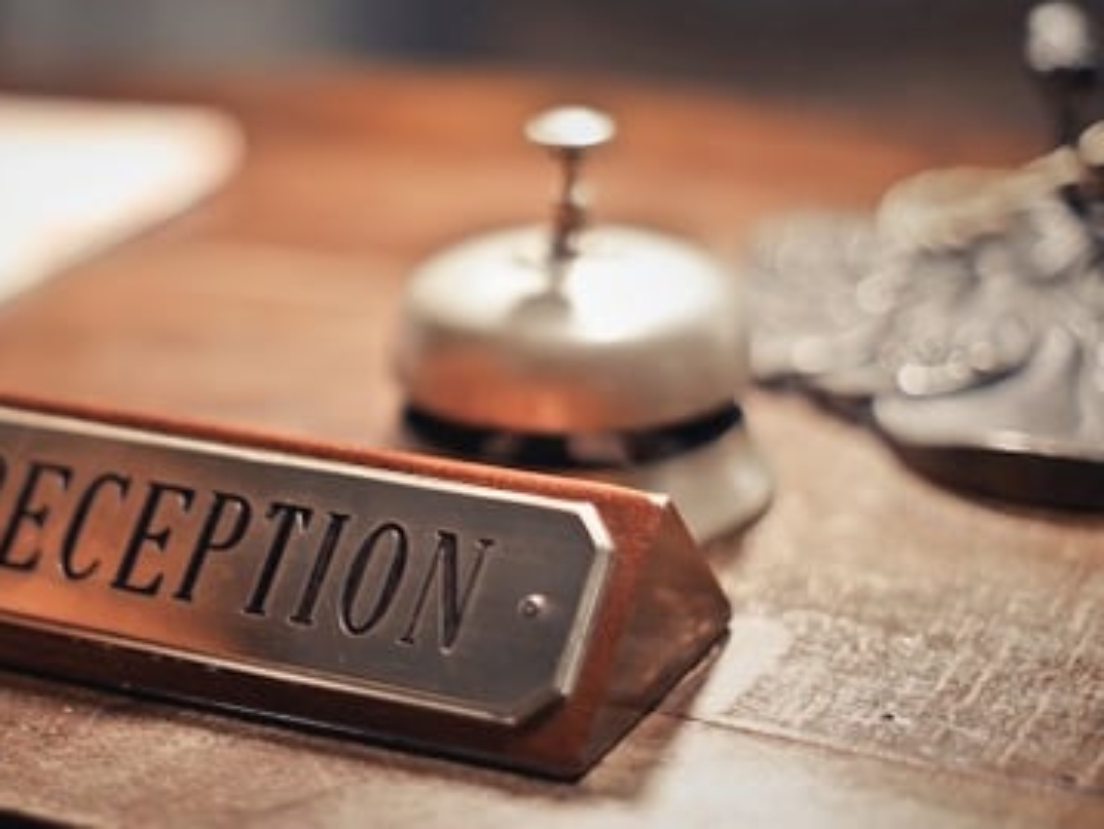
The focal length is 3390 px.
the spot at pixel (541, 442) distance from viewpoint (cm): 71.9
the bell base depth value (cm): 71.7
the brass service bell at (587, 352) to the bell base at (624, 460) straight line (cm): 2.6
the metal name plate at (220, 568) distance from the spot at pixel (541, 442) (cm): 9.1
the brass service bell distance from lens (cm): 70.7
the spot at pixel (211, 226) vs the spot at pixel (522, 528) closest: spot at pixel (522, 528)
